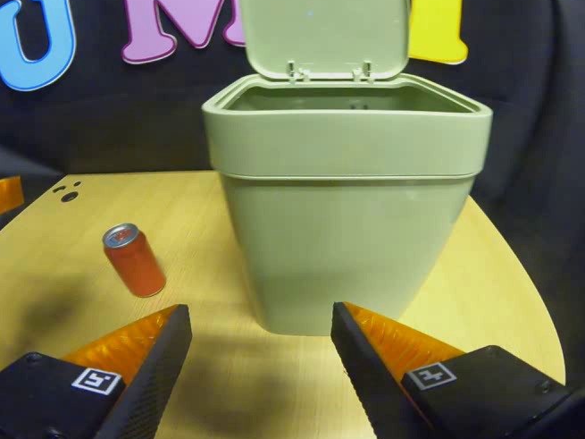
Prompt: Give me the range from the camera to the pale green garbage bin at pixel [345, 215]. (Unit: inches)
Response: about 4 in

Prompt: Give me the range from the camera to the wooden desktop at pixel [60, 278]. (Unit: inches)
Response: about 9 in

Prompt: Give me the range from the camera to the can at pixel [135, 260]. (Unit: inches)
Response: about 8 in

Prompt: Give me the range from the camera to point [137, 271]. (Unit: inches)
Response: about 8 in

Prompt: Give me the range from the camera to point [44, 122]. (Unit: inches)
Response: about 12 in

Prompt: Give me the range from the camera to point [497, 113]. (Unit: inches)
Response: about 11 in

